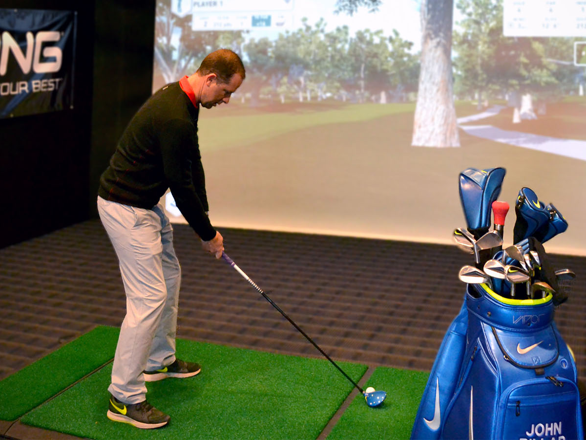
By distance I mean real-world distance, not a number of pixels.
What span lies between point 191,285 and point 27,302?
98 centimetres

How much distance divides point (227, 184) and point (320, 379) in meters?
3.32

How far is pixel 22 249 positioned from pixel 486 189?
3.91m

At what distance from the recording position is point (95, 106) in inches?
233

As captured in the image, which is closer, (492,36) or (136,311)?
(136,311)

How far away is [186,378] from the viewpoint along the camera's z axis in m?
3.03

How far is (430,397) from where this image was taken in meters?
2.29

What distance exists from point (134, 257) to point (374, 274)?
2.50 m

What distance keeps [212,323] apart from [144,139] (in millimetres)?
1542

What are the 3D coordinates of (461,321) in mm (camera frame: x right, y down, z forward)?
(536, 324, 2258)

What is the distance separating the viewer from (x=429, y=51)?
5.61 metres

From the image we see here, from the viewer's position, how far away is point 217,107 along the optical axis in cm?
610

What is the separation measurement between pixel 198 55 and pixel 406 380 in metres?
3.86

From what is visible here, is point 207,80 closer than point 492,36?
Yes

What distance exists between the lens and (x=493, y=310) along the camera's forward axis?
2045mm

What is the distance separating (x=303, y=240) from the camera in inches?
224

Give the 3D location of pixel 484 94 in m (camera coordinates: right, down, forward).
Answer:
(1.50, -0.98, 5.57)

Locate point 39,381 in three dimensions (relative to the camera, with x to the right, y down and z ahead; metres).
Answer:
(-1.07, 0.68, 2.99)

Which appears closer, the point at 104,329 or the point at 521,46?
the point at 104,329

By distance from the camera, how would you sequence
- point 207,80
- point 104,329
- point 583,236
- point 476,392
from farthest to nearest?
point 583,236 > point 104,329 > point 207,80 > point 476,392

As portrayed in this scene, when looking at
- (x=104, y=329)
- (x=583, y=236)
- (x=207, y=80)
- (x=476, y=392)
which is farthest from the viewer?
(x=583, y=236)

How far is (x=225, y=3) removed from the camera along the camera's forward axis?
591 cm

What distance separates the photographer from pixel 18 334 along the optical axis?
355 centimetres
